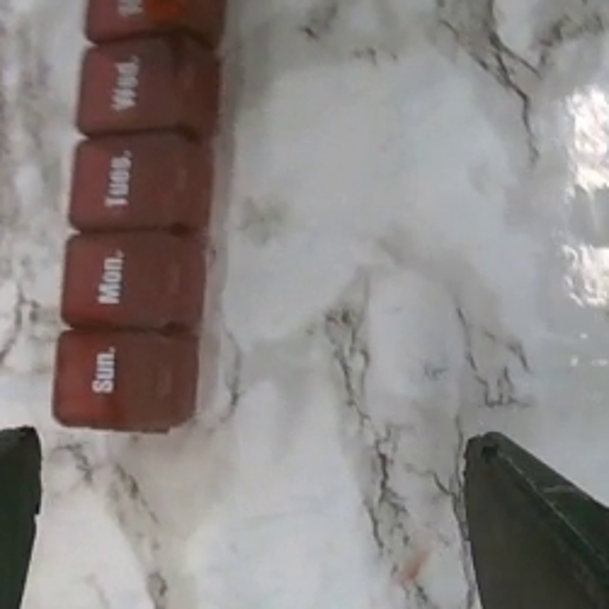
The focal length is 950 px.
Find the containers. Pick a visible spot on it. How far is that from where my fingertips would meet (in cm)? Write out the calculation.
Where the fingertips would meet: at (249, 459), depth ≈ 14.9 cm
Containers: at (144, 183), depth ≈ 27.1 cm
Forward = object depth − fingertip depth = 27.1 − 14.9 = 12.2 cm
Right of the fingertips ≈ -3.5 cm
Down from the fingertips ≈ -6.3 cm
Straight-line distance = √(forward² + right² + down²) = √(12.2² + (-3.5)² + (-6.3)²) = 14.2 cm
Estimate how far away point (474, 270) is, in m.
0.244
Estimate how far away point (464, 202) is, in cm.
24.8
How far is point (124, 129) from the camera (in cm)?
27.6
